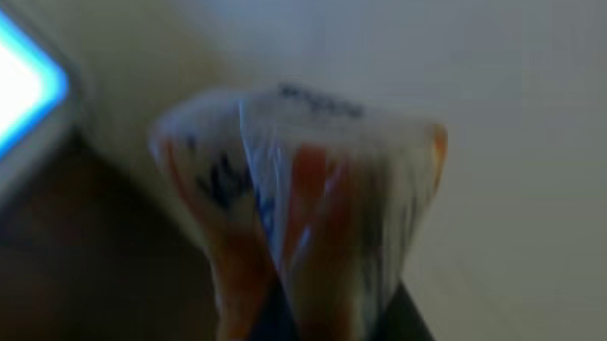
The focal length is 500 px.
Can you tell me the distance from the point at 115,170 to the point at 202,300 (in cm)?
9.8

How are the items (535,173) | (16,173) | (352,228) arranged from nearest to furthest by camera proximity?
(352,228) < (16,173) < (535,173)

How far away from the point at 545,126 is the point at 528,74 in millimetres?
26

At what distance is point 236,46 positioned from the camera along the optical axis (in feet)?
0.72

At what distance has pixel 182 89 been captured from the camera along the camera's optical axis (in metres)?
0.25

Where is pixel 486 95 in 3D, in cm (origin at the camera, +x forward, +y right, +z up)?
(19.7, 7.5, 3.1)

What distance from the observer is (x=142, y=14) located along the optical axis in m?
0.22

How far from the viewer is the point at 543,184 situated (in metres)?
0.22

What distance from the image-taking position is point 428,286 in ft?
0.96

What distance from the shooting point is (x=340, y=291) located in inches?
2.88

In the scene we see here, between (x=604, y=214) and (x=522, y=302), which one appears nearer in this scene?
(x=604, y=214)

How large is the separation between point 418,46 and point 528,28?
4.1 cm

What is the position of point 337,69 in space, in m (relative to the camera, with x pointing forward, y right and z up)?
(0.211, 0.015, 0.044)

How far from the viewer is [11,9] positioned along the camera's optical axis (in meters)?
0.18

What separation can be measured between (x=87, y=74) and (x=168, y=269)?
12.6cm

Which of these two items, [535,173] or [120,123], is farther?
[120,123]

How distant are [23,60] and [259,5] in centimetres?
9.1

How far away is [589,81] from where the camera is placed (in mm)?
183

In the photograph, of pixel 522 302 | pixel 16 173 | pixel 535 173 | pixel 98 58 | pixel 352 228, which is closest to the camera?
pixel 352 228

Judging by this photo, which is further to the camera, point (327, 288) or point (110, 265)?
point (110, 265)

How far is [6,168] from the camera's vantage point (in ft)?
0.59

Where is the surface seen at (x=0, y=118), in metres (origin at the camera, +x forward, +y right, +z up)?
(0.179, -0.108, 0.019)

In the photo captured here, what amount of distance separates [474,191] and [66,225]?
21.1 cm
